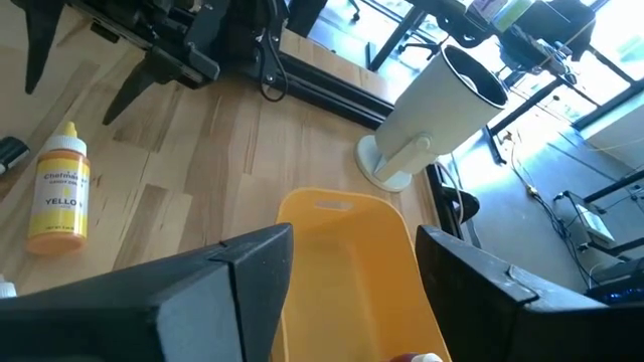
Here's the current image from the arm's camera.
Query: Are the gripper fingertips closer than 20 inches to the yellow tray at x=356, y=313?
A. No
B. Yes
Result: B
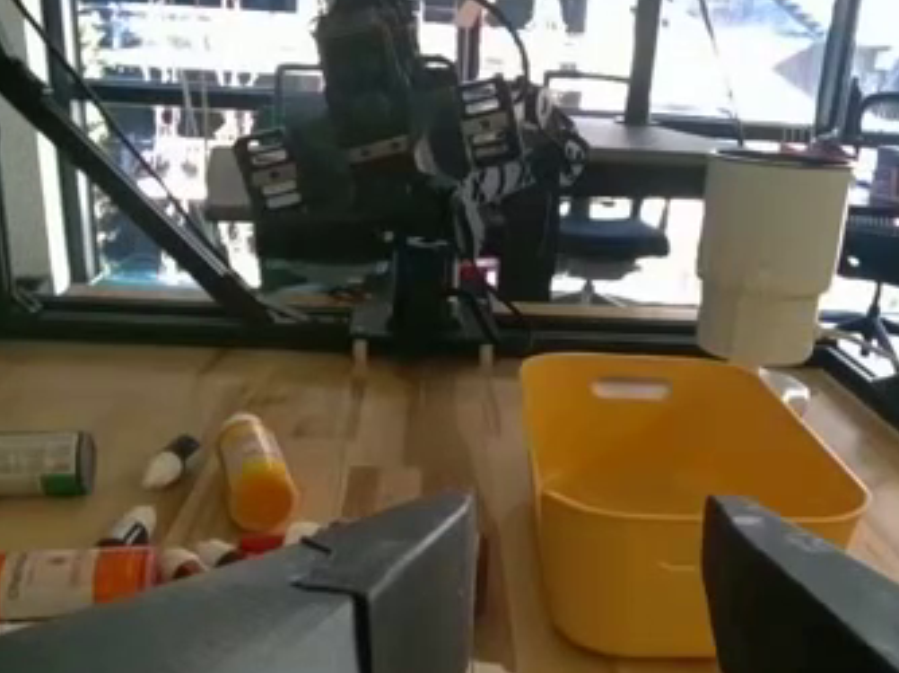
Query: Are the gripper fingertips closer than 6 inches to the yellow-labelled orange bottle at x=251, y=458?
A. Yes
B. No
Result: B
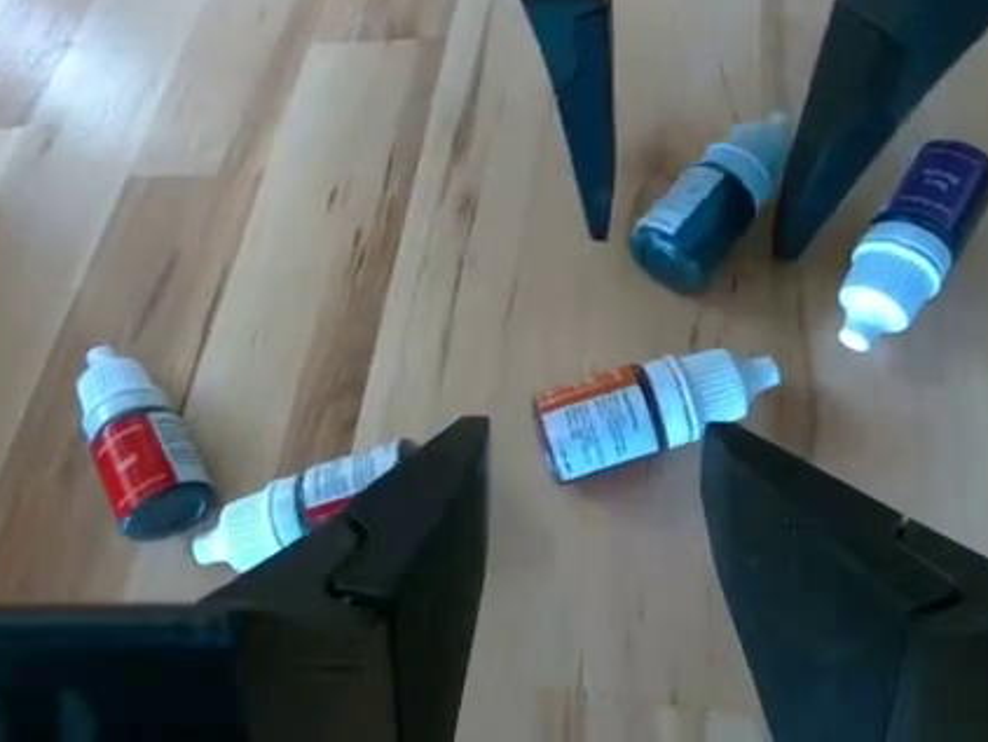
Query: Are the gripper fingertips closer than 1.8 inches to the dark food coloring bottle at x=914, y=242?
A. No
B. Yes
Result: A
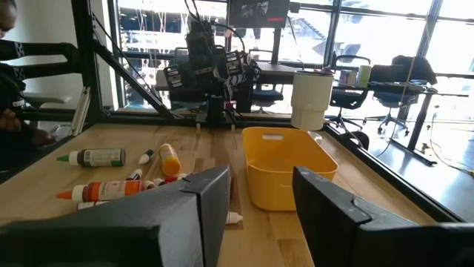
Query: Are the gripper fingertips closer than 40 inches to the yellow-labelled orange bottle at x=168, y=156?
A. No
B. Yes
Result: B
